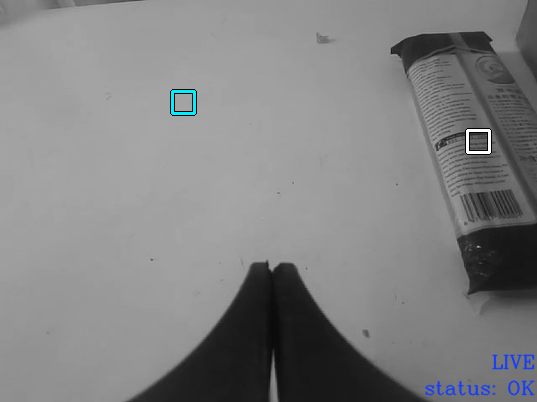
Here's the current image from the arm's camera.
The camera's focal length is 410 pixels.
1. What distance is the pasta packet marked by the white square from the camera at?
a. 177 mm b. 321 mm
b
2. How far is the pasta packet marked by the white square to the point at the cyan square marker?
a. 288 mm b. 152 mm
a
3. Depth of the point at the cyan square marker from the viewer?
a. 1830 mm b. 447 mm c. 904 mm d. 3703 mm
b
